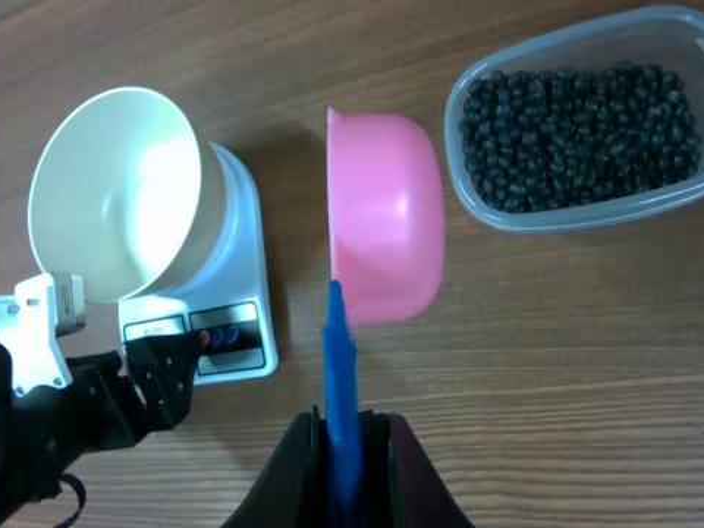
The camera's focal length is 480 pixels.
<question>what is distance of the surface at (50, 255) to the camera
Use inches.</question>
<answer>Approximately 14.7 inches.</answer>
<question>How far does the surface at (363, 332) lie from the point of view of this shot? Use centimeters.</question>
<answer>It's roughly 38.1 centimeters from the lens.</answer>
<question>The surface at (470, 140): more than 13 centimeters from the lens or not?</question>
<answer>Yes</answer>
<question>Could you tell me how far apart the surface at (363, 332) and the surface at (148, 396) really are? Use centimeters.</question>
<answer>I'd say 16.3 centimeters.</answer>
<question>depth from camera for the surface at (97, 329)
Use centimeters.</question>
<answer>47.3 centimeters, roughly.</answer>
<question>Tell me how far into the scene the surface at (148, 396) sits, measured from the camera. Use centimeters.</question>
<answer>Around 33.1 centimeters.</answer>
